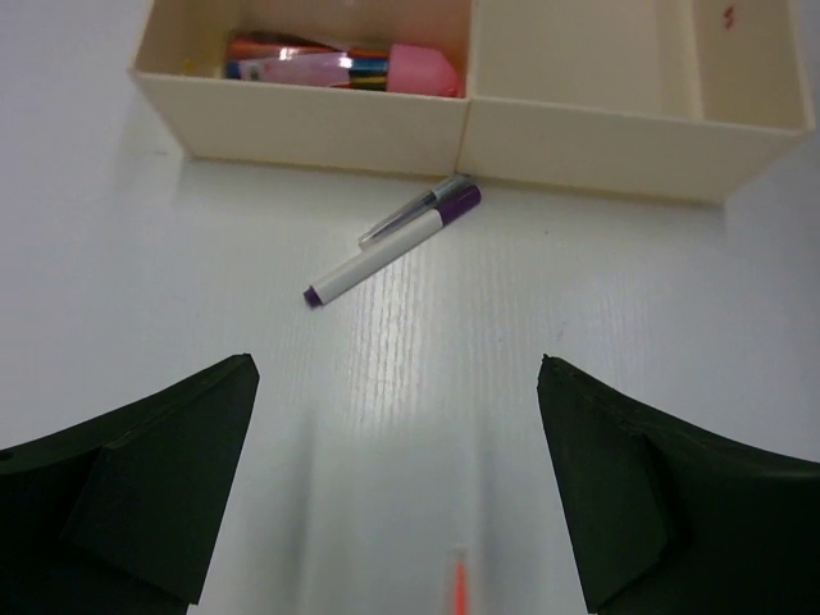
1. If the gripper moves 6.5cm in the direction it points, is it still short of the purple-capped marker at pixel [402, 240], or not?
yes
